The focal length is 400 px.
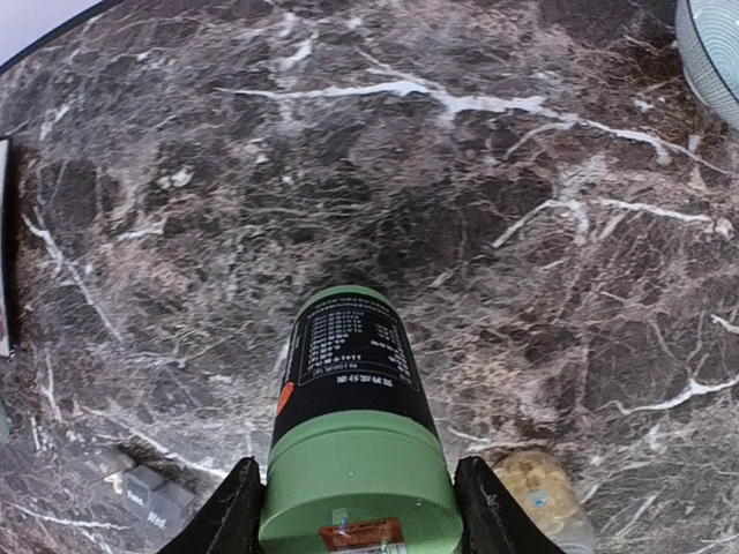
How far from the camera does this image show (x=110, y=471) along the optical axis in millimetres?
240

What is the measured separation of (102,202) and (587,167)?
0.319 metres

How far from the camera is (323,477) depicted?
7.5 cm

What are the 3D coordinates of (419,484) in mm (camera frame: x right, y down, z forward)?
(13, 43, 74)

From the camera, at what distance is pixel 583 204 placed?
0.624 ft

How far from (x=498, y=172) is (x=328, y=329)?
12.8cm

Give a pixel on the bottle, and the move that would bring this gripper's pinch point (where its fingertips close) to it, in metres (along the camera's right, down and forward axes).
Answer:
(352, 427), offset (-0.002, -0.017, -0.006)

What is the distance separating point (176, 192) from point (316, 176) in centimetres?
9.6

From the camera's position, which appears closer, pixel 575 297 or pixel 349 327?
pixel 349 327

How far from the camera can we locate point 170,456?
25.0 cm

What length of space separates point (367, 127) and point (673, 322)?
215 millimetres

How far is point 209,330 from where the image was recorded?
0.235 m

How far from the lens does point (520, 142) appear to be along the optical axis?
0.194 m

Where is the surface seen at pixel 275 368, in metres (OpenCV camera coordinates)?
(-0.050, 0.054, 0.228)

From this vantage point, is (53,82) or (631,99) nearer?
(631,99)

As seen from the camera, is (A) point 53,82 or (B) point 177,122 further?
(A) point 53,82

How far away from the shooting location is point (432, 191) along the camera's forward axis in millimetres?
205

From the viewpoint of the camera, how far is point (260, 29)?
0.215 metres
